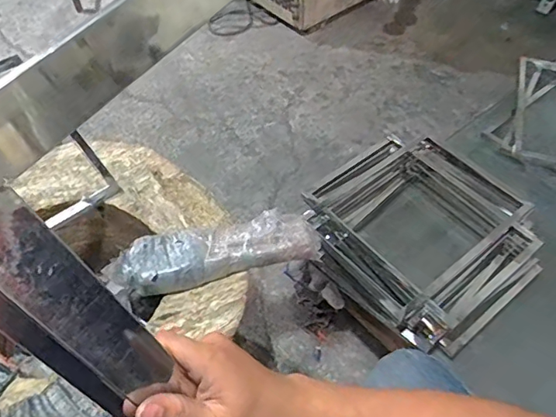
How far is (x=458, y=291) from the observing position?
911 mm

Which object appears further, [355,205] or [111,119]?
[111,119]

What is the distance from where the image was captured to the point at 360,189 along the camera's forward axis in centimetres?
106.4

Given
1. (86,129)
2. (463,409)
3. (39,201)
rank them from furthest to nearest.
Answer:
(86,129)
(39,201)
(463,409)

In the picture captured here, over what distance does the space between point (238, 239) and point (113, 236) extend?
32.2 centimetres

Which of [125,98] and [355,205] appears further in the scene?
[125,98]

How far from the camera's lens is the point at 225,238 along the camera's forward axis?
2.445 ft

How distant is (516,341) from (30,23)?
6.315 feet

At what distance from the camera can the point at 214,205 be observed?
866 millimetres

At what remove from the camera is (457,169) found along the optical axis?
3.272 feet

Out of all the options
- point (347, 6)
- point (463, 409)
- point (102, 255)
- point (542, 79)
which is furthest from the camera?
point (347, 6)

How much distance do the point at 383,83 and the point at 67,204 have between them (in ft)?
3.664

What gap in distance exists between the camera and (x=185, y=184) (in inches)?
35.50

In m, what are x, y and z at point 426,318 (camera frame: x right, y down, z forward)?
(0.242, 0.181, 0.809)

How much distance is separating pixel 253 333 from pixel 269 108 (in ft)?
2.441

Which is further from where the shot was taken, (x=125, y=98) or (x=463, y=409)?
(x=125, y=98)

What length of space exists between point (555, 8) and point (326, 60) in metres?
0.881

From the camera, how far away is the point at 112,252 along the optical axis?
3.242ft

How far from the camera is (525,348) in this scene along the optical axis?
0.886 meters

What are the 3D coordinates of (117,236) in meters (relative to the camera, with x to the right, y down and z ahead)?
(-0.304, 0.054, 0.938)

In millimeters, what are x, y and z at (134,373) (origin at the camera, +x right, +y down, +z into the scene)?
(-96, 110, 330)

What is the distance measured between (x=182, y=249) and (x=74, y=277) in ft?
1.463

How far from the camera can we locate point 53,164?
89.2 centimetres
